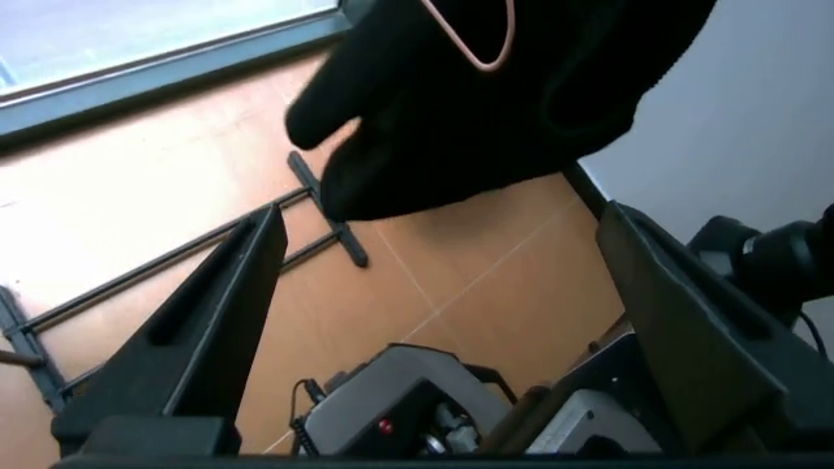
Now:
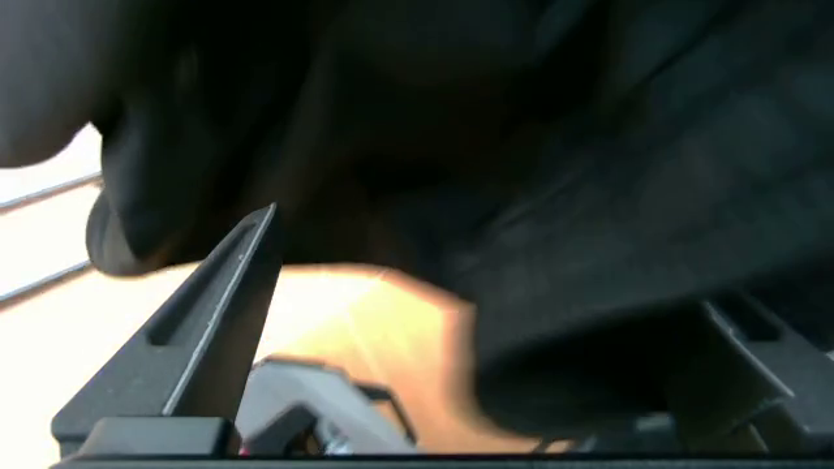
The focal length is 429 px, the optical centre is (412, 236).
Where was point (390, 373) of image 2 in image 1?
hidden
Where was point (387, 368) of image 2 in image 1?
hidden
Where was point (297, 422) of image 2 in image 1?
[424, 399]
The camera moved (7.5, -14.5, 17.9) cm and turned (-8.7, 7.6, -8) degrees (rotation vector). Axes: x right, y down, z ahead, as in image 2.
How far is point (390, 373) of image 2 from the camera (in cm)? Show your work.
In image 1: hidden, so can't triangulate
Depth by eye ~ 120.2 cm
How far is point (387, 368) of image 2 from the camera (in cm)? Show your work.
In image 1: hidden, so can't triangulate
Depth by eye ~ 119.9 cm
